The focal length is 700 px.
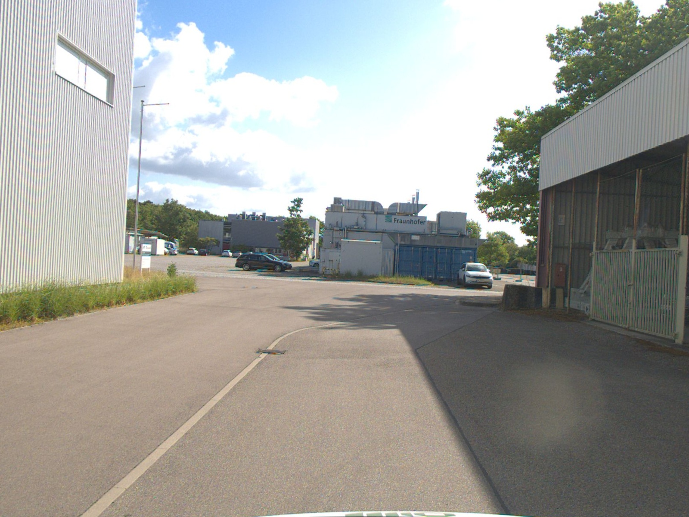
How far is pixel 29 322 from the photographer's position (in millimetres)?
12446

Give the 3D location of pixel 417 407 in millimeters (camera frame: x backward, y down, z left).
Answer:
(-7372, 1512, -781)

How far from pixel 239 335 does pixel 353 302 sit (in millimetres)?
10269

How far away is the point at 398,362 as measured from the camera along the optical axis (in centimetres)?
1048

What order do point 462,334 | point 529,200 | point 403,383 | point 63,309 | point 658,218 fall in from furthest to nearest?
point 529,200 → point 658,218 → point 462,334 → point 63,309 → point 403,383

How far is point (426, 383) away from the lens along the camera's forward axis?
878cm

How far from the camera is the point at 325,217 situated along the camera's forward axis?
5887 cm

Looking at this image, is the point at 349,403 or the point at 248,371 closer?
the point at 349,403

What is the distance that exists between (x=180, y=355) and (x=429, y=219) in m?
53.0

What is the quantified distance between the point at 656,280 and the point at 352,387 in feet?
30.3

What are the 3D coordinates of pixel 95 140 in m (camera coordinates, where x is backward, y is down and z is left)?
(-21.28, -3.41, 7.56)

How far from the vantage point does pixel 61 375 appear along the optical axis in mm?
8642

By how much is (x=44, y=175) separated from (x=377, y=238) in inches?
1638

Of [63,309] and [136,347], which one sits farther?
[63,309]

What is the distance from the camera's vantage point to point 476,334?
14.6 meters

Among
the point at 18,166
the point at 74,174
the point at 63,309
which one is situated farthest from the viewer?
the point at 74,174

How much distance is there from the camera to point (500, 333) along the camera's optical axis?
49.3 ft

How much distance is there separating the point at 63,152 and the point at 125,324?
7.20 meters

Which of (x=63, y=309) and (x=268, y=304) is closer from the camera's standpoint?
(x=63, y=309)

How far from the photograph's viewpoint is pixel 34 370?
871 centimetres

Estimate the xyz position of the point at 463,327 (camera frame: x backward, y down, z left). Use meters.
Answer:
(-16.07, 1.53, -2.77)

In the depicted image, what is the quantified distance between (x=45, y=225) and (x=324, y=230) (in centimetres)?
4064

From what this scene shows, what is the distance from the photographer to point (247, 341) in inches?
514
